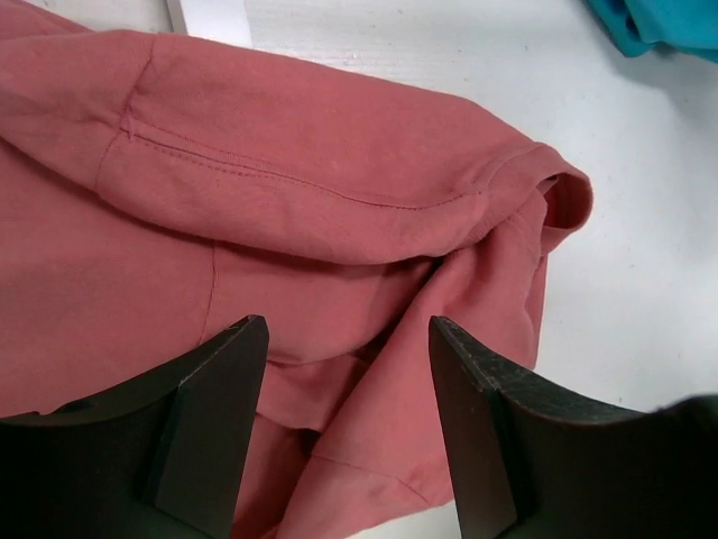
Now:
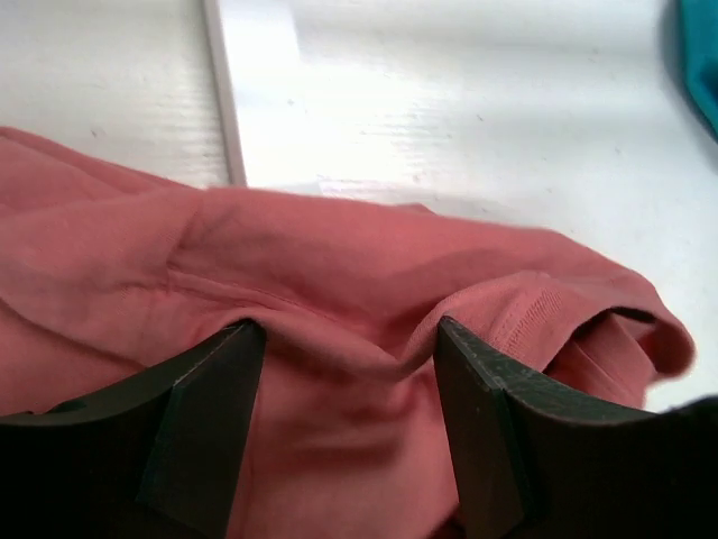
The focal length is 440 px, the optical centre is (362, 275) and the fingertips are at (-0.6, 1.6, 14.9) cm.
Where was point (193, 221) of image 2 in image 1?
[146, 65]
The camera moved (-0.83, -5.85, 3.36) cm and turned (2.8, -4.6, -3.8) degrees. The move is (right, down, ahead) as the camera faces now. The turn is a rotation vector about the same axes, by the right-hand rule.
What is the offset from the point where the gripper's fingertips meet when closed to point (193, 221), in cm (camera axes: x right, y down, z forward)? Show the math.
Match in image 1: (146, 65)
Lens distortion: small
Corrected for the turn = (146, 65) rotated by (-2.8, 4.6, 3.8) degrees = (205, 85)
Shift in y = 85 - 221 = -136 px
Pixels from centre = 85 - 275 = -190 px
Depth = (focal length · move down - pixels from centre · move ahead) / shift = (440 · (-5.85) - (-190) · 3.36) / (-136) = (-2574 - (-638.4)) / (-136) = -1935.6 / (-136) = 14.2 cm
Right of the camera = (x - centre x) · depth / focal length = (193 - 362) · 14.2 / 440 = -5.5 cm
Down from the camera = (y - centre y) · depth / focal length = (221 - 275) · 14.2 / 440 = -1.7 cm
Offset = (right, down, depth) - fingertips = (-5.5, -1.7, 14.2) - (-0.6, 1.6, 14.9) = (-4.9, -3.3, -0.7) cm
Between the fingers? no
